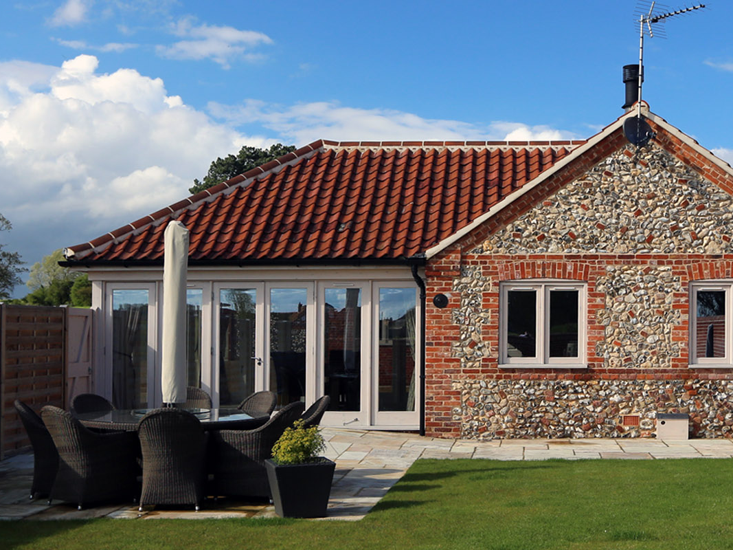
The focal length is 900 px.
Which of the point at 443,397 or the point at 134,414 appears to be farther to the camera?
the point at 443,397

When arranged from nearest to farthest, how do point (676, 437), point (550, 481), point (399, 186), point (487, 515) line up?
point (487, 515) < point (550, 481) < point (676, 437) < point (399, 186)

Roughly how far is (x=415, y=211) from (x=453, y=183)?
4.00 ft

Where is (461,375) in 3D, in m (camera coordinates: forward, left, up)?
(13.04, -1.38, -1.45)

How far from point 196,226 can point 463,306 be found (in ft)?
15.2

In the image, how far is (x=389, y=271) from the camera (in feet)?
44.4

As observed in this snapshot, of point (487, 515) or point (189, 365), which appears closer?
point (487, 515)

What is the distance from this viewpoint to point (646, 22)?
551 inches

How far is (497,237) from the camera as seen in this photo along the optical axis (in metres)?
13.1

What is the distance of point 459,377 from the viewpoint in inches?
513

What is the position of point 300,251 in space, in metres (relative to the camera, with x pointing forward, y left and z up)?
(13.67, 1.00, 0.36)

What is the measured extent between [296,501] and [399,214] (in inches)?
295

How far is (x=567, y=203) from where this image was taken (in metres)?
13.0

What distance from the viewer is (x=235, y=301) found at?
13939 mm

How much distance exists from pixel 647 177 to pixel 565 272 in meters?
1.82

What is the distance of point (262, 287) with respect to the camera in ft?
45.5

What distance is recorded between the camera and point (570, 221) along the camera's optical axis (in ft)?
42.6

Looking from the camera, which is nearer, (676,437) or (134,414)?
(134,414)

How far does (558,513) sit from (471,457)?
351 cm

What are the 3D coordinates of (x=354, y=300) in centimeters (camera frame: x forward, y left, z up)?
(1370, 17, -38)

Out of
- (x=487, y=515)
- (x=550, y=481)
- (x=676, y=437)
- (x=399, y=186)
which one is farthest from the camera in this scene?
(x=399, y=186)

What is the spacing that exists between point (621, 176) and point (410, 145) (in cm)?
502

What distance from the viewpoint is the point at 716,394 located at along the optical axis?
12862mm
